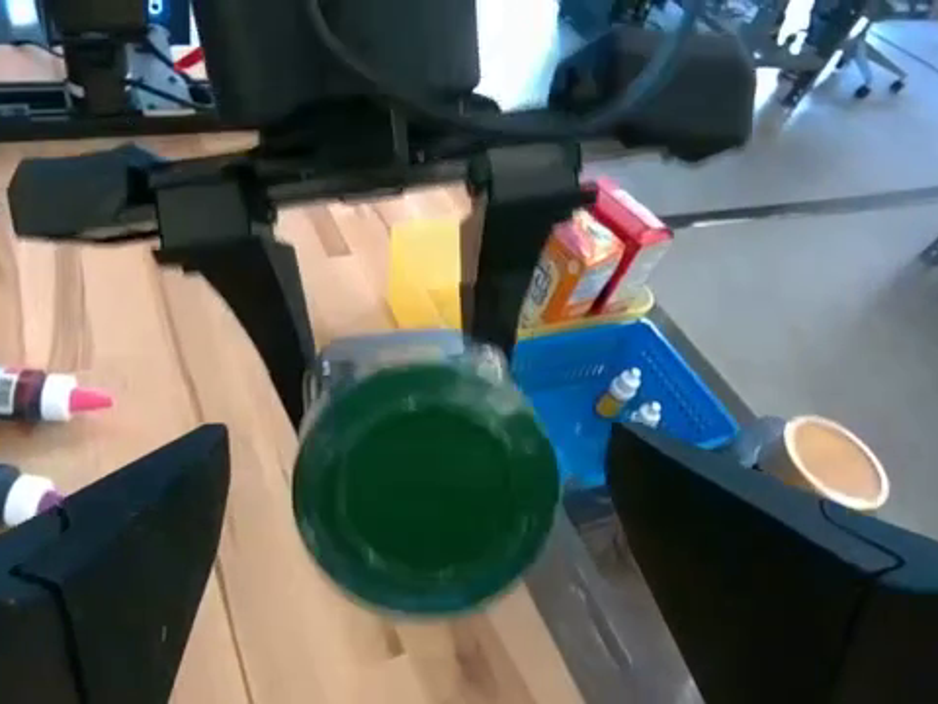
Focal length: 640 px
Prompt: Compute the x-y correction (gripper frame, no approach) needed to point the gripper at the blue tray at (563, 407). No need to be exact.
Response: In the gripper frame, pointing the fingers straight at the blue tray at (563, 407) calls for a shift of 133 millimetres right and 159 millimetres down.

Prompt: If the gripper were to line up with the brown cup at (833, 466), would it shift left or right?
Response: To line up with the brown cup at (833, 466), the gripper must shift right.

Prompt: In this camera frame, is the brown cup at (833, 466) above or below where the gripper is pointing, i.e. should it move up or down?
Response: In this camera frame, the fingers aim at the brown cup at (833, 466) once they move down.

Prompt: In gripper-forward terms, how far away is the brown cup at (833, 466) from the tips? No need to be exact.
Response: The fingertips would draw even with the brown cup at (833, 466) after a forward move of 206 millimetres.

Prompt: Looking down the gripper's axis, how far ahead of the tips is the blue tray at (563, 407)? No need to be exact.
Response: Counting only the direction the gripper points, the blue tray at (563, 407) is ahead of the jaw tips by 348 millimetres.

